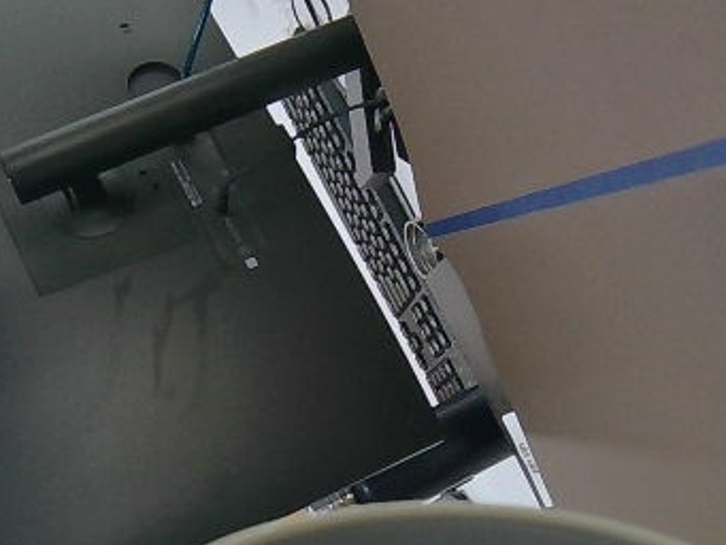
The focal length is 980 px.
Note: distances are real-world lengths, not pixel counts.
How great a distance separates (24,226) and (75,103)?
11.4 centimetres

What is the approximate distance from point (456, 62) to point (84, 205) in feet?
1.038

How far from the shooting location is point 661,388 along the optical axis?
1.577 feet

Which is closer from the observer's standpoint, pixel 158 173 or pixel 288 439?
pixel 288 439

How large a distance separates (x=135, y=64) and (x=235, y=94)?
0.145 meters

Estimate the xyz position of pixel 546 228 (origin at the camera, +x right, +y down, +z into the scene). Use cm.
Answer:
(9.6, -2.3, 52.1)

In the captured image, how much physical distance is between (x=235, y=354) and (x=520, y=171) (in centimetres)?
26.7

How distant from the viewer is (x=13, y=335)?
0.670 meters

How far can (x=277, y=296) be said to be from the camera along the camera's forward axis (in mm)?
719

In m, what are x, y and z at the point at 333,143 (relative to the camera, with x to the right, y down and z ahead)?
(-0.030, -0.128, 1.005)

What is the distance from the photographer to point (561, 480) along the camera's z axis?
24.93 inches

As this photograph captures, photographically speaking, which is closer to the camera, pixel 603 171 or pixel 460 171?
pixel 603 171

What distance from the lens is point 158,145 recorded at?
0.680 metres

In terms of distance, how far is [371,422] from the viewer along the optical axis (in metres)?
0.696

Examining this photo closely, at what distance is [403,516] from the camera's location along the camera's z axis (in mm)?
146

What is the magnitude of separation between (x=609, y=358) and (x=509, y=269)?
0.090 m

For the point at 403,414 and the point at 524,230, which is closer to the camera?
the point at 524,230

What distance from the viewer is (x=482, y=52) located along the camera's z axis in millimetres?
510

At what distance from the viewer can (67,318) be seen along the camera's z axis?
2.234 ft

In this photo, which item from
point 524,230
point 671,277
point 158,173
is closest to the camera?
point 671,277

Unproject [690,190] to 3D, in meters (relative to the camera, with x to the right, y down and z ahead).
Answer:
(0.133, -0.033, 0.404)

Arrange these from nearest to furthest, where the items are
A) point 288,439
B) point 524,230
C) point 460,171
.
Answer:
point 524,230, point 460,171, point 288,439

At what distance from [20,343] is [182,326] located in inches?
4.29
